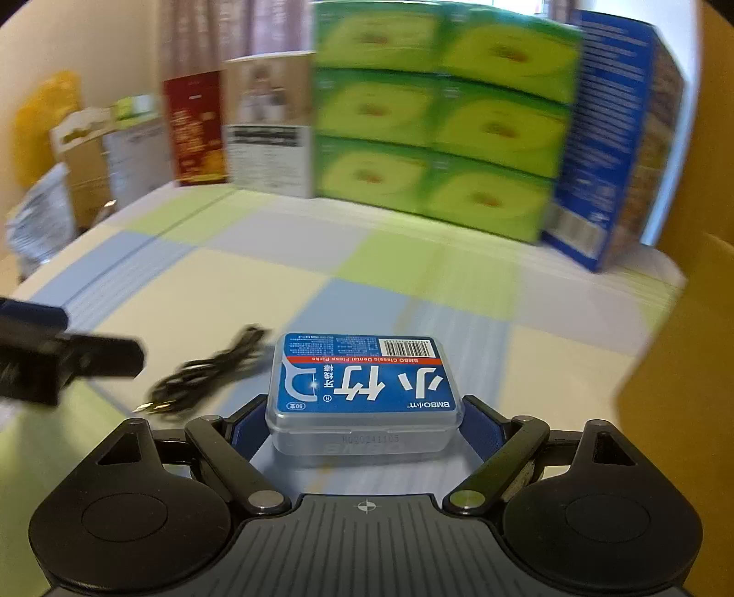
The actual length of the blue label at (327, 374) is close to 3 inches.
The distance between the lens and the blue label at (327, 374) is 5 inches.
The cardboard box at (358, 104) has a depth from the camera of 12 inches.
